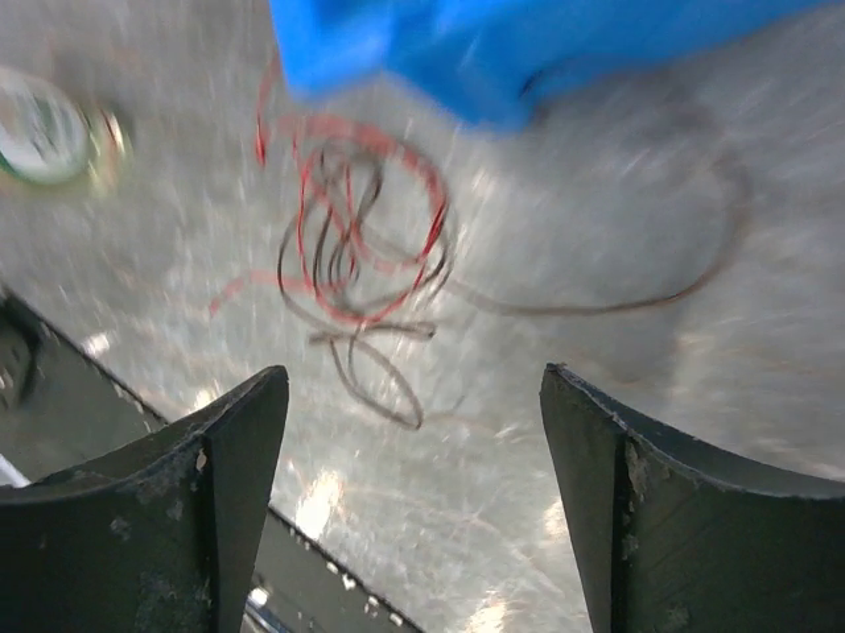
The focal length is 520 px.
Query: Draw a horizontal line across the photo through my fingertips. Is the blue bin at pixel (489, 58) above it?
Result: Yes.
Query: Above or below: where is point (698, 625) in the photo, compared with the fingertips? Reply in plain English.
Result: Point (698, 625) appears below the fingertips in the photo.
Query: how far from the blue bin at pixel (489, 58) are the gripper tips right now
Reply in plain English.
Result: Around 92 mm to the blue bin.
